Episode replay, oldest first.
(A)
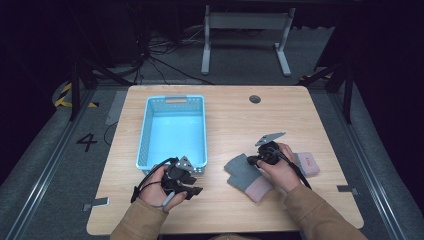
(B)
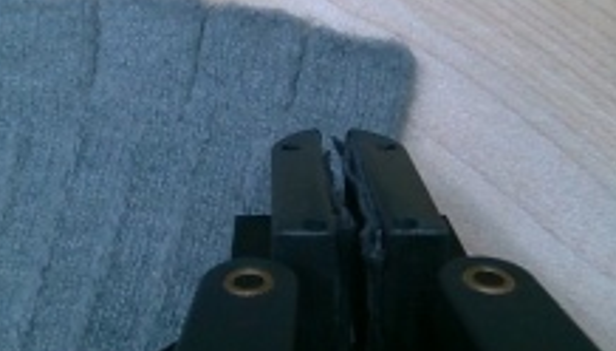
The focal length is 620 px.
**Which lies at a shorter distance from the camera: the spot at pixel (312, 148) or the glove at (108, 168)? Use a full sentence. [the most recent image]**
Of the two, the spot at pixel (312, 148) and the glove at (108, 168), the one nearest the camera is the spot at pixel (312, 148).

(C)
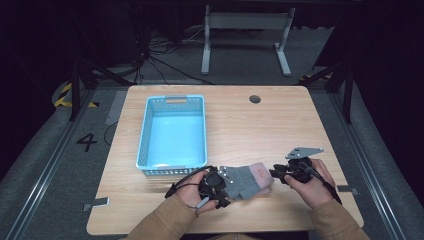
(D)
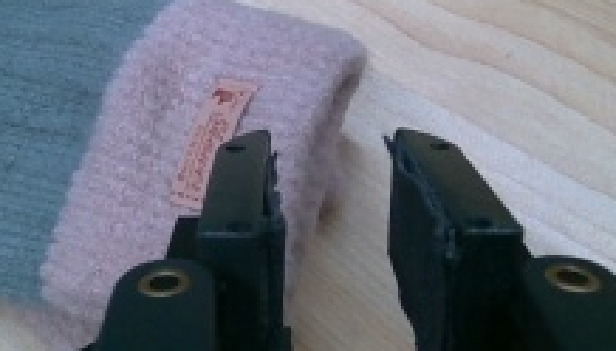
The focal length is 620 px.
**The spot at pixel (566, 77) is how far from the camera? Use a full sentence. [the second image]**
In camera coordinates, the spot at pixel (566, 77) has a depth of 0.128 meters.

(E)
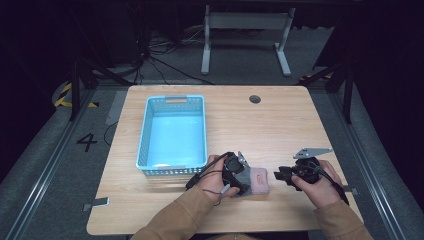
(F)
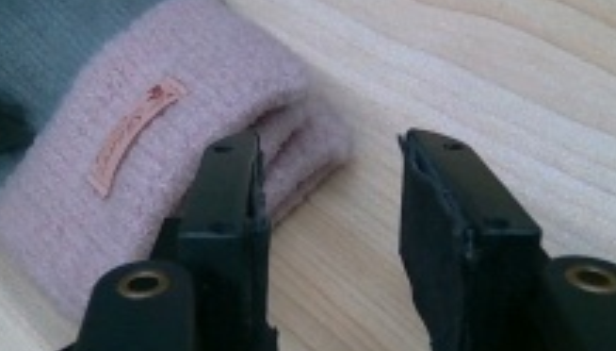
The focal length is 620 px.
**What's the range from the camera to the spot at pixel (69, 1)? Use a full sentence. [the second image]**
From the look of it, the spot at pixel (69, 1) is 0.139 meters from the camera.

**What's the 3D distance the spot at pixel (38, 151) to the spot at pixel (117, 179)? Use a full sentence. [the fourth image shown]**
distance from the spot at pixel (38, 151) to the spot at pixel (117, 179) is roughly 0.032 meters

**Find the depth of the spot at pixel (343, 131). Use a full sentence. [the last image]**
Along the camera's viewing axis, the spot at pixel (343, 131) is 0.170 meters out.

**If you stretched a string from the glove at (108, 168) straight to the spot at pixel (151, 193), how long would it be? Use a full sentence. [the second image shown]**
The Euclidean distance from the glove at (108, 168) to the spot at pixel (151, 193) measures 0.014 meters.

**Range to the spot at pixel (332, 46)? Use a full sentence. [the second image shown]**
Seen from the camera, the spot at pixel (332, 46) lies at a depth of 0.132 meters.

